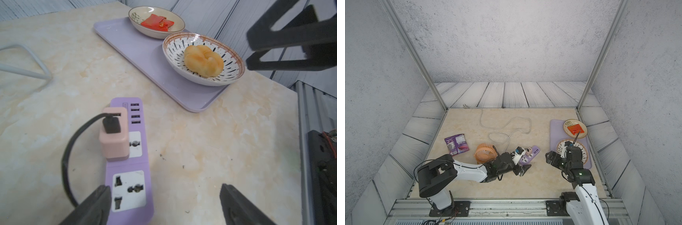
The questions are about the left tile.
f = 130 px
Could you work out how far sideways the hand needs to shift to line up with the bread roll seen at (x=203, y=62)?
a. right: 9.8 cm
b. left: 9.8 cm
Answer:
a.
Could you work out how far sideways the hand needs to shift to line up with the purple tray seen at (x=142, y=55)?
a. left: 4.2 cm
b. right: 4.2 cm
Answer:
a.
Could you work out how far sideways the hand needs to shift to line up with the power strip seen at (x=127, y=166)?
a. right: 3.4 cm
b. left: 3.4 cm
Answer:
b.
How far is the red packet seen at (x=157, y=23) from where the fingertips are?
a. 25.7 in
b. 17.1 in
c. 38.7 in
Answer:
b.
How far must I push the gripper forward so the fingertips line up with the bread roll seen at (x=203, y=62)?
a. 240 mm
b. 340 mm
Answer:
a.
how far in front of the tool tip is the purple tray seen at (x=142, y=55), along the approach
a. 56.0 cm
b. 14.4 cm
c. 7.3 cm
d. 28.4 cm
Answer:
d.
